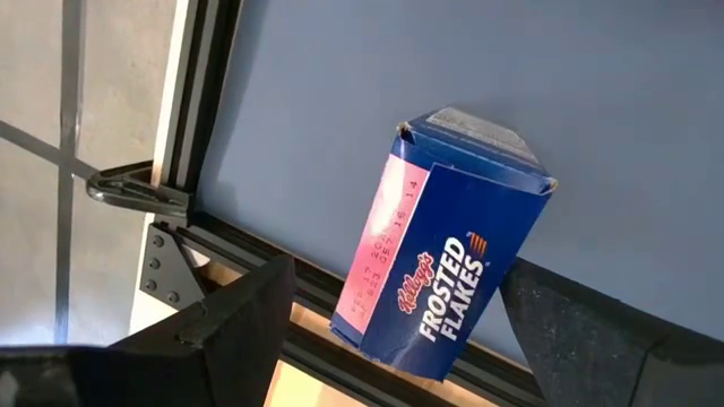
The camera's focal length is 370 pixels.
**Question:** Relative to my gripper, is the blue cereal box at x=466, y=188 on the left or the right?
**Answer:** right

